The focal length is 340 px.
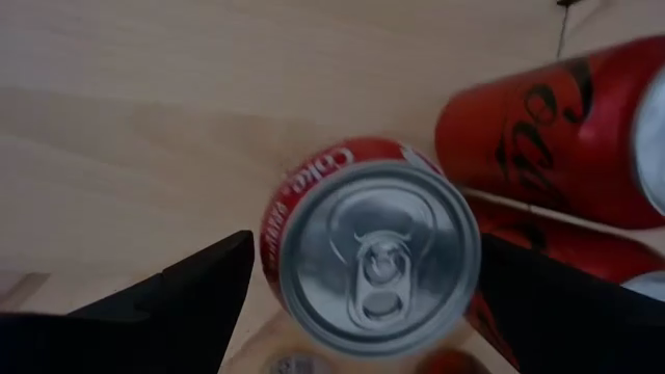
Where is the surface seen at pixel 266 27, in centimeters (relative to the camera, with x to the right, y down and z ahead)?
(-3.9, -9.3, 19.0)

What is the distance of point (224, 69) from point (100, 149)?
3.27 inches

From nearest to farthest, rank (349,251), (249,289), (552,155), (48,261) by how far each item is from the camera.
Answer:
(349,251) < (552,155) < (48,261) < (249,289)

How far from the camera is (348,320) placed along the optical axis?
93 mm

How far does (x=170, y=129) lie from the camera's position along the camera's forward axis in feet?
0.627

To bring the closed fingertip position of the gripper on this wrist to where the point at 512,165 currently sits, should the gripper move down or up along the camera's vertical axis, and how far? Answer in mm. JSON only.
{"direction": "up", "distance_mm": 29}

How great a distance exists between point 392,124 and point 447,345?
0.662 feet

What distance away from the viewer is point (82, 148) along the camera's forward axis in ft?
0.609

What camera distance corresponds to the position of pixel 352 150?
93mm

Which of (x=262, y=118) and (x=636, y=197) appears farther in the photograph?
(x=262, y=118)

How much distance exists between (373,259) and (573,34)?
250 millimetres

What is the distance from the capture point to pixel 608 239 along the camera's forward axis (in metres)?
0.114

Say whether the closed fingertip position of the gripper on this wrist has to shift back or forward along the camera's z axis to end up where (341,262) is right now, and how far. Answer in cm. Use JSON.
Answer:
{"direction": "back", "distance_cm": 1.8}

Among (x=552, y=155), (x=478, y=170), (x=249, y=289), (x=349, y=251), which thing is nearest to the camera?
(x=349, y=251)

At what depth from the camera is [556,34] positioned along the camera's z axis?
0.217m

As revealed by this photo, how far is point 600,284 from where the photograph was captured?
7.0 centimetres

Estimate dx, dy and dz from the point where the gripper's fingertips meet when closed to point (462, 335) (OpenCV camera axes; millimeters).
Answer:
(101, 107, 181)

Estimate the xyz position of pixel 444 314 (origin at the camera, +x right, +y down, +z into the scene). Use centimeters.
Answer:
(3.1, 3.5, 9.5)

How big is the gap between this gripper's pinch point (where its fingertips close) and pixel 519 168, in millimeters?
74

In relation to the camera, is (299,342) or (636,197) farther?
(299,342)

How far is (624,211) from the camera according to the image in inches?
4.09

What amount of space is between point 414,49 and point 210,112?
5.02 inches

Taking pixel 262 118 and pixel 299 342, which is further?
pixel 299 342

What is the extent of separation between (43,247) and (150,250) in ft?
0.189

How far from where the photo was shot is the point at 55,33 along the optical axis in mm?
175

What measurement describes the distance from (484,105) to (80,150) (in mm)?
217

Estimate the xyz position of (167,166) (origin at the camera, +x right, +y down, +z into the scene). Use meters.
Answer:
(-0.097, -0.014, 0.194)
